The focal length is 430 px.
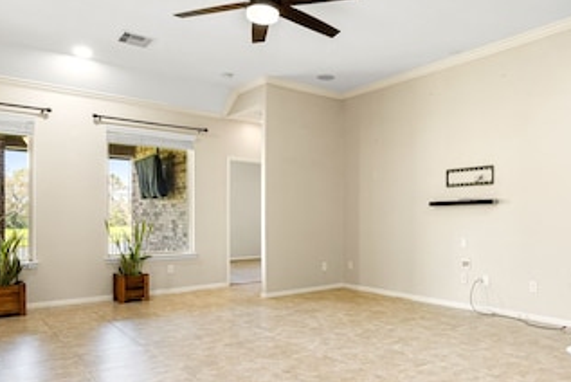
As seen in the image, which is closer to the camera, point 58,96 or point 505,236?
point 505,236

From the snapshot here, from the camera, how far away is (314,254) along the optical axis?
6.34 meters

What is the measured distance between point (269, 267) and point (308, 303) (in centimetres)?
84

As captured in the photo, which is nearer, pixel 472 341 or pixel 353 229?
pixel 472 341

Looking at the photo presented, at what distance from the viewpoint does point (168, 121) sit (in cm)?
660

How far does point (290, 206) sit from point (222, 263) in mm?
1593

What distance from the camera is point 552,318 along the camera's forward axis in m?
3.82

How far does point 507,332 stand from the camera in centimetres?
366

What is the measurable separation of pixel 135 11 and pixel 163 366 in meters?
3.14

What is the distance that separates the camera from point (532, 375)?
8.63ft

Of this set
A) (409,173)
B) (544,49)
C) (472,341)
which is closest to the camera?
(472,341)

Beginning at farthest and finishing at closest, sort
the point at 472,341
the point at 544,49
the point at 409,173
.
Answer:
the point at 409,173
the point at 544,49
the point at 472,341

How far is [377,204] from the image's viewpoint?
609 cm

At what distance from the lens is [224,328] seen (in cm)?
431

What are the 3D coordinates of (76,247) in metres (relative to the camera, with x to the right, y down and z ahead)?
(-2.54, 0.75, 5.91)

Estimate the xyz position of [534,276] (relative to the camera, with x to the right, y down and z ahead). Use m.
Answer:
(2.57, 0.89, 4.04)

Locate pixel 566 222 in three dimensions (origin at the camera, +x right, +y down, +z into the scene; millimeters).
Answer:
(2740, 308, 3788)

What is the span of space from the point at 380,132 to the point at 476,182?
1743 mm

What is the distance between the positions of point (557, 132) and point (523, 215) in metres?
0.90

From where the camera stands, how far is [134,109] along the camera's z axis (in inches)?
250

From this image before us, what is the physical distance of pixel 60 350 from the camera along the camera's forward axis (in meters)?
3.83

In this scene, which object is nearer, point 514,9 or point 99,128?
point 514,9

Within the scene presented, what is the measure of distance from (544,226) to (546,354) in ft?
4.75
